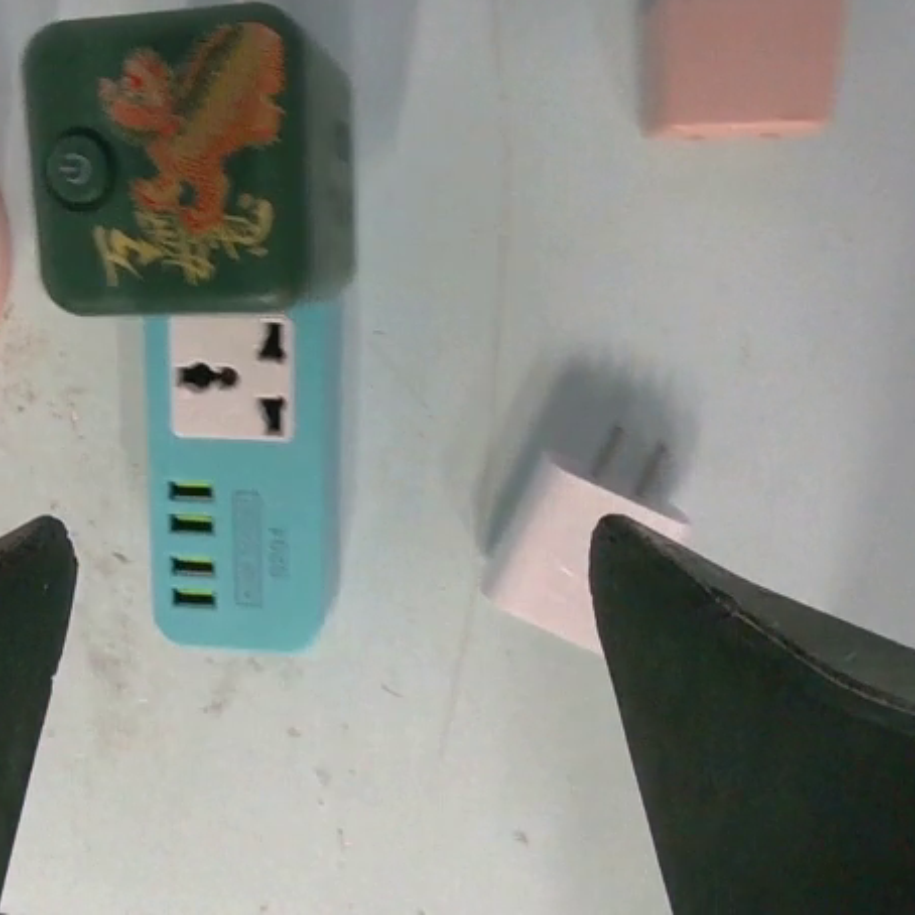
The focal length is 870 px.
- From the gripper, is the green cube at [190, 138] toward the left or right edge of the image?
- left
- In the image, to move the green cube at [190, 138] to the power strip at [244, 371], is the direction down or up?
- down
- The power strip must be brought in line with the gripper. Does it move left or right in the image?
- right
